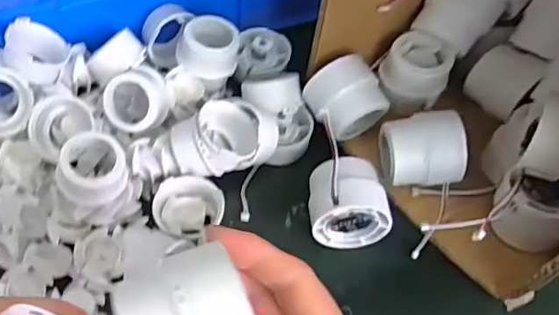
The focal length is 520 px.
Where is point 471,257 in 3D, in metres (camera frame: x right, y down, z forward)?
(0.132, 0.074, 0.415)

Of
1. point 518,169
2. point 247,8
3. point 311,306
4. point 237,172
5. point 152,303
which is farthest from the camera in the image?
point 247,8

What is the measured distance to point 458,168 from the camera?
41.5 cm

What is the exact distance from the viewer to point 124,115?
1.488ft

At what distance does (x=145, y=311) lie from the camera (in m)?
0.182

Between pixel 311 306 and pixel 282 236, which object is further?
pixel 282 236

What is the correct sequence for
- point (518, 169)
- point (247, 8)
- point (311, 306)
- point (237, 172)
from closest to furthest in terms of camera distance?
point (311, 306)
point (518, 169)
point (237, 172)
point (247, 8)

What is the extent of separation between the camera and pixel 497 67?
0.487 metres

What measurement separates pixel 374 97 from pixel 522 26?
12.9cm

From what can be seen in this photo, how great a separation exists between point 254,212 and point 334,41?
0.151 m

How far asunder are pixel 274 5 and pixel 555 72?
231 mm

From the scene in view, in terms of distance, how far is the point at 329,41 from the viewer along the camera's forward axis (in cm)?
44.8

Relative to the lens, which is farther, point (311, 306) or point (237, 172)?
point (237, 172)

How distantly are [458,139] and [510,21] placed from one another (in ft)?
0.451

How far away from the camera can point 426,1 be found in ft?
1.588

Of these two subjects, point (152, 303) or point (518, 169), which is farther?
point (518, 169)

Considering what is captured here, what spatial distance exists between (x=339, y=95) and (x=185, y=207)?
0.494 ft

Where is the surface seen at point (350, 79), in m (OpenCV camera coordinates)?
(0.050, -0.060, 0.448)

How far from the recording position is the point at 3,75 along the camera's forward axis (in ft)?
1.317

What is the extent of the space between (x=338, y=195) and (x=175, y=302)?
0.218 meters

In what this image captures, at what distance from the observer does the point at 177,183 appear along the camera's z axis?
40.9 cm

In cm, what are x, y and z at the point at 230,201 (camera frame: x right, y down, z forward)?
(-4.2, 3.7, 43.3)

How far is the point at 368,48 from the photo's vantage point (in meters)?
0.485
